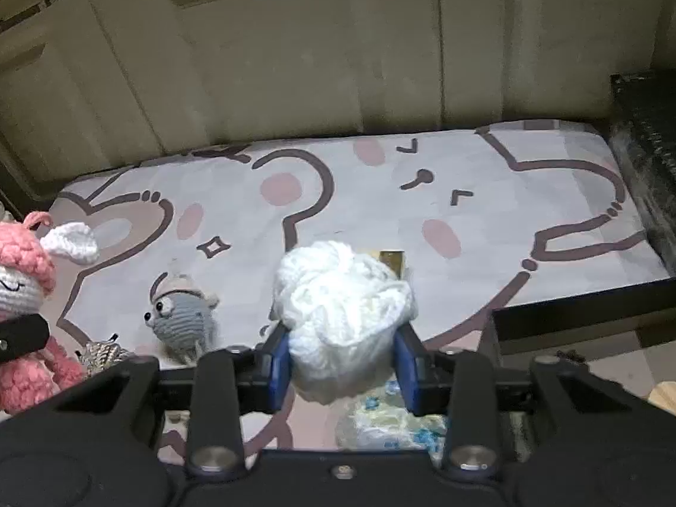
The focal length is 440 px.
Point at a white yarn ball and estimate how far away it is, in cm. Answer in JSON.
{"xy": [339, 302], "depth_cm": 13.1}
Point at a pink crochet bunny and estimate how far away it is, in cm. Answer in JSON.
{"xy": [10, 265], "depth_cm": 17.3}
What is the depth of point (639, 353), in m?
0.288
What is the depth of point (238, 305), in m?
0.379
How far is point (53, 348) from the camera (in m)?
0.204
